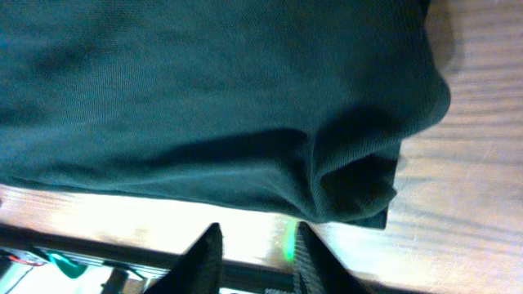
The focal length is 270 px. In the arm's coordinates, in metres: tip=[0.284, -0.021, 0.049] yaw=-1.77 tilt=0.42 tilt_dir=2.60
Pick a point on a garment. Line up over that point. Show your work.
Garment: pixel (242, 104)
Going straight down, the gripper lands at: (276, 131)
Error right in the image ≈ -0.018 m
Error up in the image ≈ 0.011 m
Image right, in the arm's axes = (cos(yaw), sin(yaw)) = (cos(-1.77), sin(-1.77)) = (-0.198, -0.980)
Image up, in the arm's axes = (-sin(yaw), cos(yaw)) = (0.980, -0.198)
Move = error right × image right + error up × image up = -0.018 × (-0.198, -0.980) + 0.011 × (0.980, -0.198) = (0.014, 0.015) m
New position = tip + move = (0.284, -0.021) + (0.014, 0.015) = (0.298, -0.006) m
Length of the move = √(0.014² + 0.015²) = 0.021 m
Lined up already (within 0.02 m)? 0.021 ≥ 0.02, so no
